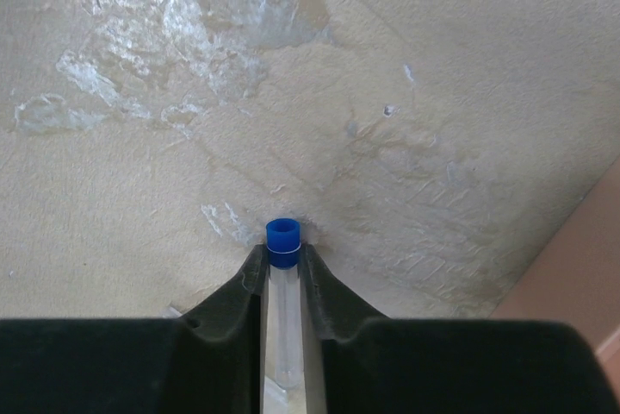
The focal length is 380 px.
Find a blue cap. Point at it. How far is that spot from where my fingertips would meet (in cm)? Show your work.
Where the fingertips would meet: at (284, 251), depth ≈ 15.0 cm
Blue cap: at (282, 228), depth ≈ 14.5 cm
Forward = object depth − fingertip depth = 14.5 − 15.0 = -0.5 cm
Right of the fingertips ≈ -0.1 cm
Down from the fingertips ≈ -0.9 cm
Distance = √(forward² + right² + down²) = √((-0.5)² + (-0.1)² + (-0.9)²) = 1.0 cm
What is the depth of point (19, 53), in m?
0.12
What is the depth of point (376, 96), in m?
0.13
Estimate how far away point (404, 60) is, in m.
0.12
